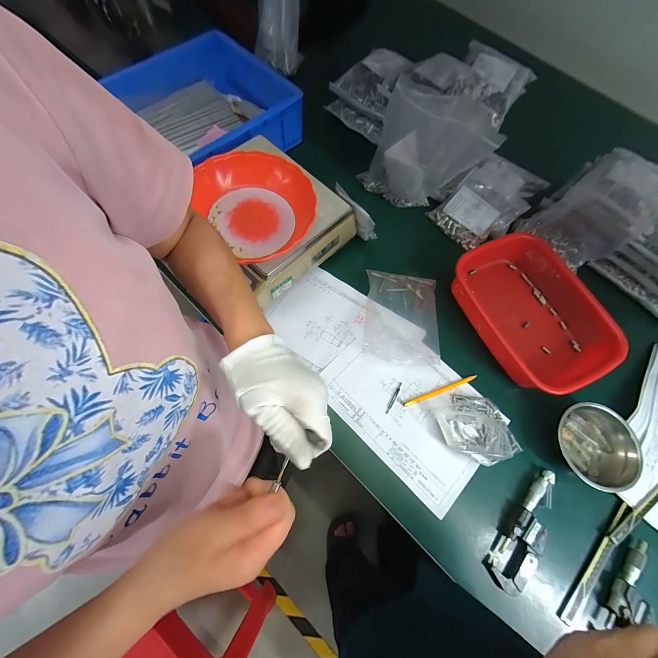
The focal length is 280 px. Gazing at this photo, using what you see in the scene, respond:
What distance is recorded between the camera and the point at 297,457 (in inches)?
7.96

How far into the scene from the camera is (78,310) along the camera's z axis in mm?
153

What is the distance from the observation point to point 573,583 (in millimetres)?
407

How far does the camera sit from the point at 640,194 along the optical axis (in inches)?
19.87

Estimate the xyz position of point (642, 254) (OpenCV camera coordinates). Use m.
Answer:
(0.566, -0.135, 0.512)

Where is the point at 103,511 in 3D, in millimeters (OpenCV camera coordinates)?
(-141, 114, 178)

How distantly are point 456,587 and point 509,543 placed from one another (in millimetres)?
102

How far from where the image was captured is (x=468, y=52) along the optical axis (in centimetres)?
65.8

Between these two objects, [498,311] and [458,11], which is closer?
[498,311]

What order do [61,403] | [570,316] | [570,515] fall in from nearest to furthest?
[61,403] < [570,515] < [570,316]

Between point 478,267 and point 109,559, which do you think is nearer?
point 109,559

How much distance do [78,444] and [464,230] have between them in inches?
26.42

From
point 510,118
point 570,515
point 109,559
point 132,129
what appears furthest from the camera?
point 510,118

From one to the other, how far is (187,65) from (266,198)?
0.409 meters

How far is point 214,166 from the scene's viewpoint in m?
0.445

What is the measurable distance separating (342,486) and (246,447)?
854 mm

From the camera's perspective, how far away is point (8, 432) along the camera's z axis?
13.5 cm

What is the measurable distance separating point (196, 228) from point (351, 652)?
0.629 m

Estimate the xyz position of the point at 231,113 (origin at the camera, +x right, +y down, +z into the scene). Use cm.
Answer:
(-21.2, -46.8, 61.4)

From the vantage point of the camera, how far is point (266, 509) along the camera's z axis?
20.0 centimetres

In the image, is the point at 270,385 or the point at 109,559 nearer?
the point at 270,385

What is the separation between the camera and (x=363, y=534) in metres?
0.951

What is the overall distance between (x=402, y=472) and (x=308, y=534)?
29.72 inches
